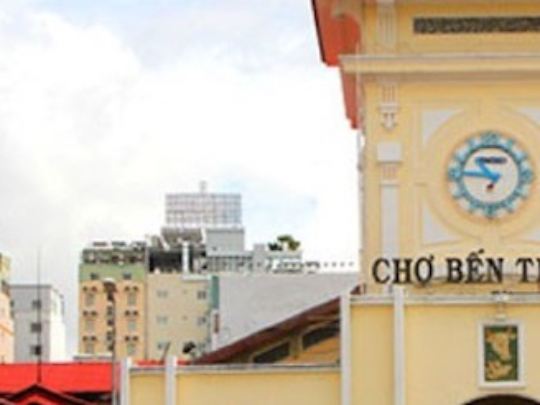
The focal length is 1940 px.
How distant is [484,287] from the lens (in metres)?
47.2

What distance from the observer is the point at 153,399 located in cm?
4487

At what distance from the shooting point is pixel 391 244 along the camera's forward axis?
48.9m

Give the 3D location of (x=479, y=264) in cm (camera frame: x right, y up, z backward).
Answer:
(517, -152, -4758)

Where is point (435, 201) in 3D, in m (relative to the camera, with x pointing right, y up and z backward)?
(4.19, 0.03, -49.08)

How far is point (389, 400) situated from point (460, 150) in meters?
7.74

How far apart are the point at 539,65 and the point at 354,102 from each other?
6932 millimetres

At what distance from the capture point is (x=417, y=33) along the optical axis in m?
49.0

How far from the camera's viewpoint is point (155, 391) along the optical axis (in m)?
44.9

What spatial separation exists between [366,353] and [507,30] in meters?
9.64

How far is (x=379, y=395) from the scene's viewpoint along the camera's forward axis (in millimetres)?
44396

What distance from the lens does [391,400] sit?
44.3 m

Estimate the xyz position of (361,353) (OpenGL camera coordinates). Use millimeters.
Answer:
(2098, -3471, -44567)

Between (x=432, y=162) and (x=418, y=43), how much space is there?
3008mm

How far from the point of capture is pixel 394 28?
48983 mm

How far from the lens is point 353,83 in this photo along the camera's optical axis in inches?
2020

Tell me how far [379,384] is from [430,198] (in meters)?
6.51

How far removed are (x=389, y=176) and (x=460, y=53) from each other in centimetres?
358
